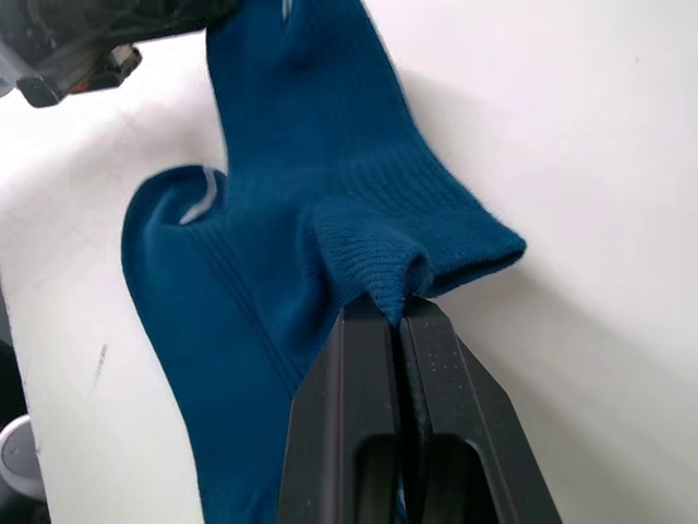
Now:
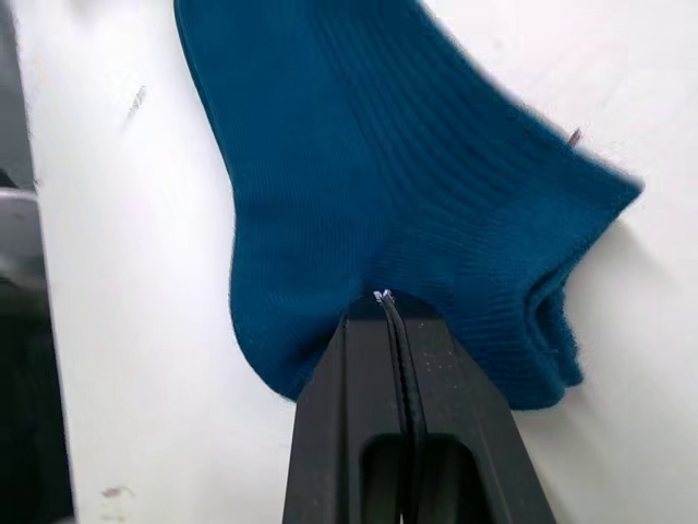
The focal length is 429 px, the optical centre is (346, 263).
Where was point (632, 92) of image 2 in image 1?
hidden
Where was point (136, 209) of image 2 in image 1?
[114, 458]
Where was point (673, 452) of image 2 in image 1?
out of view
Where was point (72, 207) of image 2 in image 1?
[67, 468]
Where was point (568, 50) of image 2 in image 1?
hidden
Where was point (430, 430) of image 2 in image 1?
on the gripper
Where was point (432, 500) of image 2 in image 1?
on the gripper
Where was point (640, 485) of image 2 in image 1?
out of view
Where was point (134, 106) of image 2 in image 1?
[100, 365]
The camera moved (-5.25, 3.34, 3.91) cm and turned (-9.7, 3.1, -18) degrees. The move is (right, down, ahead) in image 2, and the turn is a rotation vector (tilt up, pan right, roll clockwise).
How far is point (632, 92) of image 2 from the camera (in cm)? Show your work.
Match in image 1: hidden, so can't triangulate
Depth ~ 11.9 cm
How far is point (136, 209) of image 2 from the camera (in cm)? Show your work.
Match in image 1: (114, 458)
Lens distortion: small
Without the rotation = (114, 458) rotated by (9.7, -3.1, 18) degrees = (57, 300)
Disparity in y = 300 - 209 = 91 px
Pixels from centre = 300 - 263 = 37 px
Depth = (focal length * move down - pixels from centre * move ahead) / disparity = (429 * 3.34 - 37 * 3.91) / 91 = (1432.86 - 144.67) / 91 = 1288.19 / 91 = 14.2 cm
